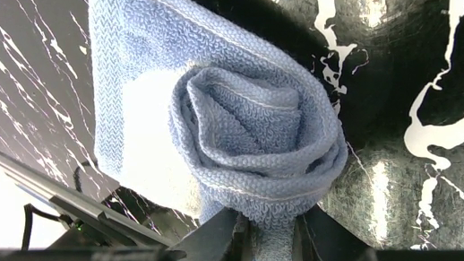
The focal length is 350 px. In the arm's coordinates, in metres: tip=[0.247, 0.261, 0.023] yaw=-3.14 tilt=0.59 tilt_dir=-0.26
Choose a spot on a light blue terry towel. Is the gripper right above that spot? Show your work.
Light blue terry towel: pixel (252, 125)
Going straight down, the gripper lands at: (291, 166)
Gap right in the picture ≈ 0.000 m
Gap up in the picture ≈ 0.042 m
Picture right, in the arm's axes = (cos(yaw), sin(yaw)) = (cos(-3.14), sin(-3.14)) = (-1.000, -0.002)
Picture up, in the arm's axes = (-sin(yaw), cos(yaw)) = (0.002, -1.000)
Move = gap right × picture right + gap up × picture up = 0.000 × (-1.000, -0.002) + 0.042 × (0.002, -1.000) = (0.000, -0.042) m
New position = tip + move = (0.247, 0.261) + (0.000, -0.042) = (0.247, 0.219) m
Distance to move = √(0.000² + (-0.042)²) = 0.042 m
Lined up (within 0.02 m)? 0.042 ≥ 0.02, so no
